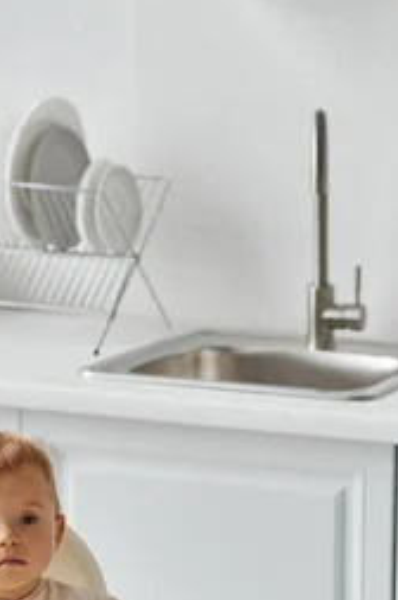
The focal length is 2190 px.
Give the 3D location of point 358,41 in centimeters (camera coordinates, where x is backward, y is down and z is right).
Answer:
(-356, -42, 26)

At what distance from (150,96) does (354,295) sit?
1.61 ft

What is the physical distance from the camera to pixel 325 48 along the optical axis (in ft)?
11.7

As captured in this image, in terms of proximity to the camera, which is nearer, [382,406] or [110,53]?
[382,406]

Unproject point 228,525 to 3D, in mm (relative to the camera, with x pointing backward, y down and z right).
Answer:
(-3145, 324, 43)

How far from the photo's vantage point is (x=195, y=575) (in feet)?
10.4

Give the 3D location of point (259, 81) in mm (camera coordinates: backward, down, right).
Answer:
(-3634, -358, 100)

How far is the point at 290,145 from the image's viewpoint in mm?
3629

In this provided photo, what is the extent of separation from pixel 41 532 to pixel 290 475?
0.79 metres

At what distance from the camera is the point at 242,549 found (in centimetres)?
314

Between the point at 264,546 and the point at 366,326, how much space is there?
1.96ft

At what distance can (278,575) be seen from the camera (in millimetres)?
3131

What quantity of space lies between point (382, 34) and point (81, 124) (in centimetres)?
55

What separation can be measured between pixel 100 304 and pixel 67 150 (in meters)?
0.29

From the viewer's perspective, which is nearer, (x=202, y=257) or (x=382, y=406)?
(x=382, y=406)

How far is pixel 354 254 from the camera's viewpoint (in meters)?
3.61

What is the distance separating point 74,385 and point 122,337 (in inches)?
16.2

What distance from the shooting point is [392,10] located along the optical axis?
3528 millimetres

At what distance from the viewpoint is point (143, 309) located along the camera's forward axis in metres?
3.78

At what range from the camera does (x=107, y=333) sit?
3.58m
